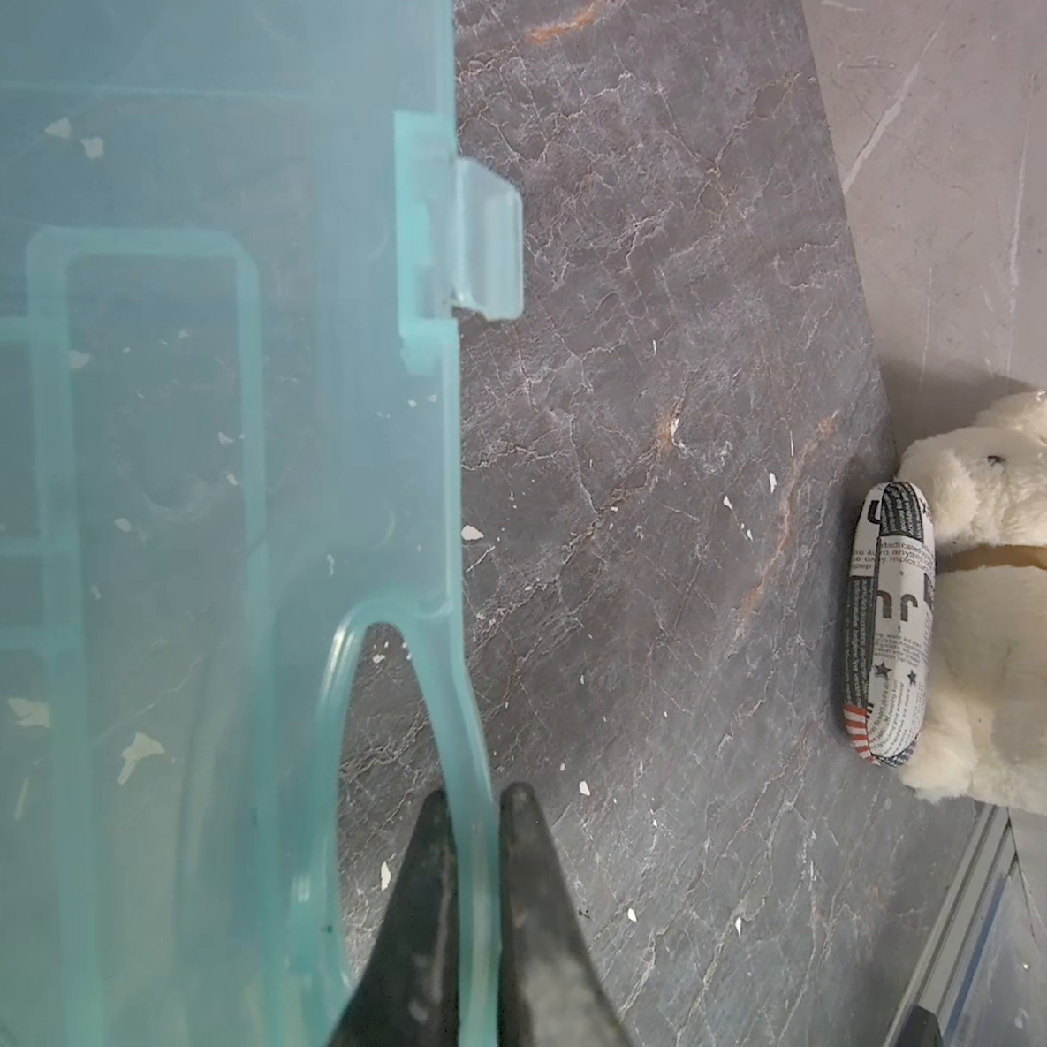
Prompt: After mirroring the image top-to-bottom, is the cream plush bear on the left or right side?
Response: Right.

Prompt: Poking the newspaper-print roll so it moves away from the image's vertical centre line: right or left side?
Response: Left.

